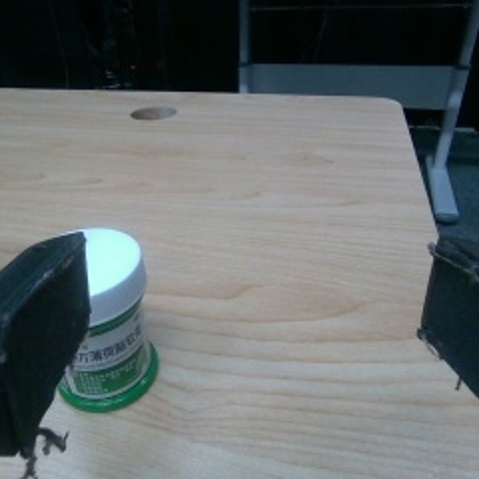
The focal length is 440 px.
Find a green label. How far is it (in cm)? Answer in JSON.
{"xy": [112, 338], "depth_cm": 14.1}
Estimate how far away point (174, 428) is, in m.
0.150
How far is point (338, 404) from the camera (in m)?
0.155
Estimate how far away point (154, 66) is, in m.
1.962
